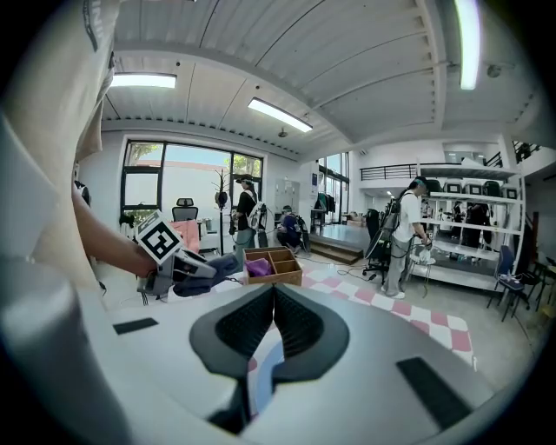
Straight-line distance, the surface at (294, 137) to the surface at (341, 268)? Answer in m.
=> approx. 3.224m
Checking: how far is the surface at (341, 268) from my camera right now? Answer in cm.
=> approx. 224.4cm
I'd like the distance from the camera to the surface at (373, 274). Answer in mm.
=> approx. 1839mm
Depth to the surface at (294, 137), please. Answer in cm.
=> approx. 304.9cm
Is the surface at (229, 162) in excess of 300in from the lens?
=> no
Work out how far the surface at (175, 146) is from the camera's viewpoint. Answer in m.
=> approx. 2.422m
